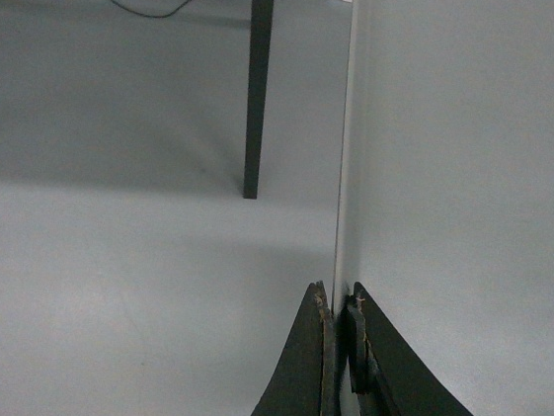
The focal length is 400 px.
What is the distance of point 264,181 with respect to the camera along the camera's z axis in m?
1.034

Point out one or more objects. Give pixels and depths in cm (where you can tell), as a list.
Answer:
- leg (258,80): 72.7 cm
- floor cable (158,16)

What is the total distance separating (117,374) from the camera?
2.799 feet

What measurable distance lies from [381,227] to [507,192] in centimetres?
4.3

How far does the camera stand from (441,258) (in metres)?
0.111

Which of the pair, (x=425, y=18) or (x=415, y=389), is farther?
(x=425, y=18)

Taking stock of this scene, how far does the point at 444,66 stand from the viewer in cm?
12.9

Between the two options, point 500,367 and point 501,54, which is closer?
point 500,367

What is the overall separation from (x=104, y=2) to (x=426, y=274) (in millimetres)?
1404

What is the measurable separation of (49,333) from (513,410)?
3.202 ft

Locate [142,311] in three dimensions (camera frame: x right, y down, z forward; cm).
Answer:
(-30.0, 23.3, 90.3)

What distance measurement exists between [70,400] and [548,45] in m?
0.977

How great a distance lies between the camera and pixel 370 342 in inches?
2.99

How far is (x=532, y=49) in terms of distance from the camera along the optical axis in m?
0.134

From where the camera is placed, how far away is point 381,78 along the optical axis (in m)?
0.129

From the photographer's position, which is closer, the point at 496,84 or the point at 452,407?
the point at 452,407

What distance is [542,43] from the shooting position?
0.441 feet

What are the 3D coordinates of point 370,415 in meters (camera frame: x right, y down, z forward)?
(0.018, 0.041, 0.077)
